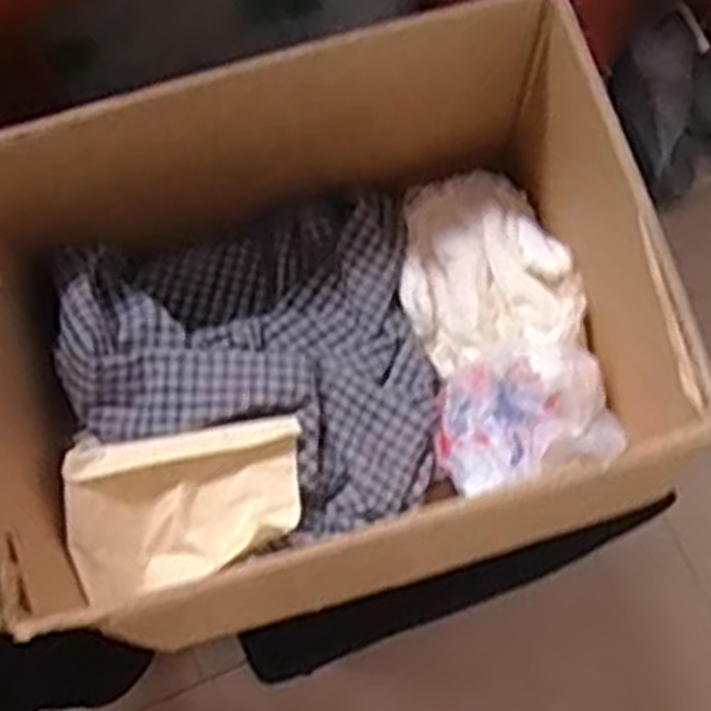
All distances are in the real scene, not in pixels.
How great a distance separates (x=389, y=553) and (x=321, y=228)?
294 millimetres

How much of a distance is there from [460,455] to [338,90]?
26.0 centimetres

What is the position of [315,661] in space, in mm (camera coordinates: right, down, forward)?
(-31, 238, 776)

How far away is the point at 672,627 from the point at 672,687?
70 mm

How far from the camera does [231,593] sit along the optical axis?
514mm

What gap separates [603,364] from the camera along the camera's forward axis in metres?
0.685

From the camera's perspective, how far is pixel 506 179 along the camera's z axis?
728 millimetres

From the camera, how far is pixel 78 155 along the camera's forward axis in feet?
1.921

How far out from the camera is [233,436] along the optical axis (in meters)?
0.640

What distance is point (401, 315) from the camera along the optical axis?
727mm

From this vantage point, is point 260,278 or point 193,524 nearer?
point 193,524

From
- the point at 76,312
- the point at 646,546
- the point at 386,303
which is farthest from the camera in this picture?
the point at 646,546

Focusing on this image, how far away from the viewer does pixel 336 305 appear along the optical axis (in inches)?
28.79

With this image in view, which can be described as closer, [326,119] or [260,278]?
[326,119]

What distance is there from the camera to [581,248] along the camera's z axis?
26.71 inches

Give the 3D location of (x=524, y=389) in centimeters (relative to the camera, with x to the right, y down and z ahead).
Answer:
(11.0, 2.2, 65.1)

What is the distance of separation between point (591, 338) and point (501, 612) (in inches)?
22.79

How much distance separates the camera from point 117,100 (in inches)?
22.19

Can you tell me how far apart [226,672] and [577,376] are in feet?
2.261

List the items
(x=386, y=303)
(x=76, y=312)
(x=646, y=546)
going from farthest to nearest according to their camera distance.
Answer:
(x=646, y=546), (x=386, y=303), (x=76, y=312)

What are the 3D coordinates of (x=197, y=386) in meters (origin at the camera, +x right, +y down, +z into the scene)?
(-0.102, 0.020, 0.639)

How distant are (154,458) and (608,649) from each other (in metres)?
0.742

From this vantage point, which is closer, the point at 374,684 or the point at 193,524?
the point at 193,524
